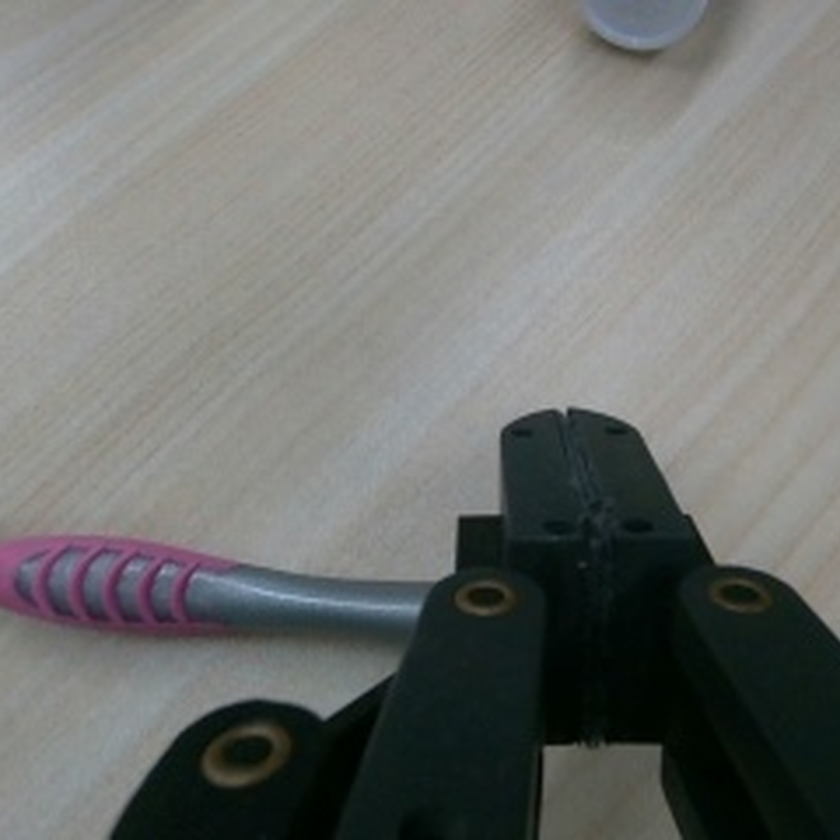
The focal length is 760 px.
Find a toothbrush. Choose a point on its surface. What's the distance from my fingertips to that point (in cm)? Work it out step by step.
Where the fingertips would meet: at (568, 470), depth ≈ 11.4 cm
Toothbrush: at (78, 586), depth ≈ 10.8 cm
Ahead = object depth − fingertip depth = 10.8 − 11.4 = -0.6 cm
Right of the fingertips ≈ -7.0 cm
Down from the fingertips ≈ 1.6 cm
Distance = √(ahead² + right² + down²) = √((-0.6)² + (-7.0)² + 1.6²) = 7.2 cm
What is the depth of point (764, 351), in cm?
13.1
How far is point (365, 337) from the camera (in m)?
0.133
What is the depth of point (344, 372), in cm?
13.1
